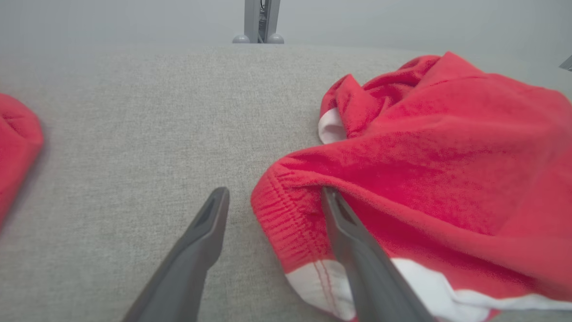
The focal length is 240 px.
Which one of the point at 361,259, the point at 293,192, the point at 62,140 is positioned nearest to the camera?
the point at 361,259

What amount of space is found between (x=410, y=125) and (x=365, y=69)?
170mm

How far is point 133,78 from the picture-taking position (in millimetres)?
194

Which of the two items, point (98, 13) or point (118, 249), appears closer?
point (118, 249)

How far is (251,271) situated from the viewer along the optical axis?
114 millimetres

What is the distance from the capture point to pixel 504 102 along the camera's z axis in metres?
0.12

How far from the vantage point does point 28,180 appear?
12.2cm

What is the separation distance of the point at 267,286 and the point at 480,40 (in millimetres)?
860

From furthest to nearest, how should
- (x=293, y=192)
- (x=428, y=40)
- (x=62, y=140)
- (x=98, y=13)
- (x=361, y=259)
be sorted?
(x=428, y=40) → (x=98, y=13) → (x=62, y=140) → (x=293, y=192) → (x=361, y=259)

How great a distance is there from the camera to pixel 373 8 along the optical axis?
1.781 ft

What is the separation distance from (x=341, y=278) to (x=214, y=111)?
144mm

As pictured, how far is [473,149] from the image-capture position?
0.11 meters

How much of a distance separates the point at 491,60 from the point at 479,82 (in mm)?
377

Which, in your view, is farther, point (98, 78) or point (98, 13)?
point (98, 13)

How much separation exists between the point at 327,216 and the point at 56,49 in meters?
0.28

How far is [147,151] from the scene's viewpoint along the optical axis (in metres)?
0.15

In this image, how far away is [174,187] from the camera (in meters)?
0.14

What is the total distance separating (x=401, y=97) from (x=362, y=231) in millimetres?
97

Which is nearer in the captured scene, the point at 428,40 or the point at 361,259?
the point at 361,259

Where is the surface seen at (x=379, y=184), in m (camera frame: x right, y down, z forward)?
(0.044, 0.011, 0.111)

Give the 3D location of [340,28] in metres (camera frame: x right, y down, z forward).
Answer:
(0.128, -0.308, 0.567)

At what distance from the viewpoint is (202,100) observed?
7.36 inches

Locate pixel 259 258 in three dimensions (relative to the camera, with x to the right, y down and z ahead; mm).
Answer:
(-14, 50, 118)
